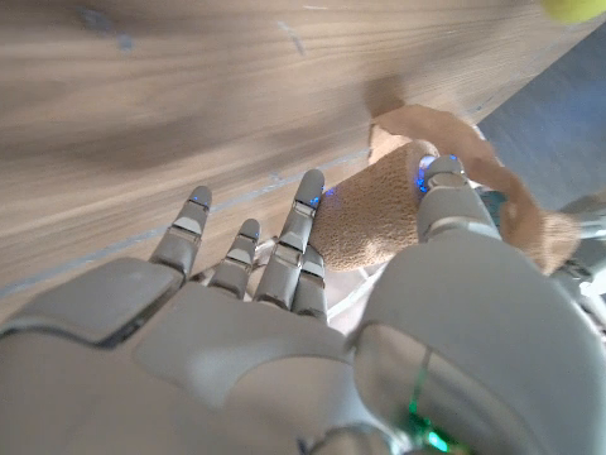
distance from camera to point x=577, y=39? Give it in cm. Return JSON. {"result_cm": 66.8}
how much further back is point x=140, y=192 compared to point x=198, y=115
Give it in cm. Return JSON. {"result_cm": 3.4}
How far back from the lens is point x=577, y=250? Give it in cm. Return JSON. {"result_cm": 28.7}
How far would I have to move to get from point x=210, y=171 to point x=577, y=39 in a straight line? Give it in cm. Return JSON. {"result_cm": 88.3}
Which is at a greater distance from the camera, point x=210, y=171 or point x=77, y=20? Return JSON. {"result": "point x=210, y=171"}
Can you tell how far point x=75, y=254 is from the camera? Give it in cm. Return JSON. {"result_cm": 24.0}
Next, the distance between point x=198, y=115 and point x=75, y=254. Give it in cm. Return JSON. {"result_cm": 17.0}
